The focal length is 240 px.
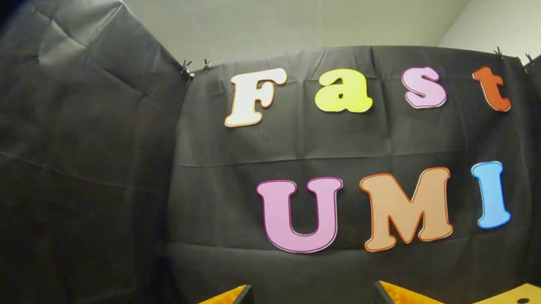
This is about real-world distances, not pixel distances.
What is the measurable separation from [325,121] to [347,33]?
5.546 ft

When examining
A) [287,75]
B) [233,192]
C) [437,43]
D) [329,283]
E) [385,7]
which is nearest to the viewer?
[329,283]

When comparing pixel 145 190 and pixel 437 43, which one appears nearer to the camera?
pixel 145 190

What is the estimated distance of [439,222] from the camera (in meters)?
0.635

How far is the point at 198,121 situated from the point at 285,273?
84.3 cm

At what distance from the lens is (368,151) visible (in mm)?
817

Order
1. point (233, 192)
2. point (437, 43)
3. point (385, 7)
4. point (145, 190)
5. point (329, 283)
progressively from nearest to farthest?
point (329, 283) < point (145, 190) < point (233, 192) < point (385, 7) < point (437, 43)

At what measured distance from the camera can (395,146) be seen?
0.787 m

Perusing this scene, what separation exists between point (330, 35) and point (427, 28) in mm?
986

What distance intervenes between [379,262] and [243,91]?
996 millimetres

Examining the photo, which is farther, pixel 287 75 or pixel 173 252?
pixel 287 75

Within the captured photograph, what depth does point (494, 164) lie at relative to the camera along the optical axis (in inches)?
22.70

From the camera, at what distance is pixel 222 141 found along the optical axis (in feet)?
3.356

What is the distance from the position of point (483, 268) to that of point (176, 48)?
10.332 ft

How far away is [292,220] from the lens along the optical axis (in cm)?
81.5

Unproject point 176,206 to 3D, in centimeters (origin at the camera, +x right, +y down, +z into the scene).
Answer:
(-41.5, 25.6, 95.1)

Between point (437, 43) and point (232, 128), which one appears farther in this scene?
point (437, 43)

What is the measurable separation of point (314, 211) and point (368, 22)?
6.728 feet

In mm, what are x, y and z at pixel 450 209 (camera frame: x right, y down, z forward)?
(625, 222, 634)

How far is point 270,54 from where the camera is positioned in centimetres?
114.6

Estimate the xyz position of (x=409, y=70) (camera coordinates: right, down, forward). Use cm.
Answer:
(59.0, -42.7, 85.6)

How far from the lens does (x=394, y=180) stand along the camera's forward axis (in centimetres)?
74.1

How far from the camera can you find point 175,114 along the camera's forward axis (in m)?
1.081
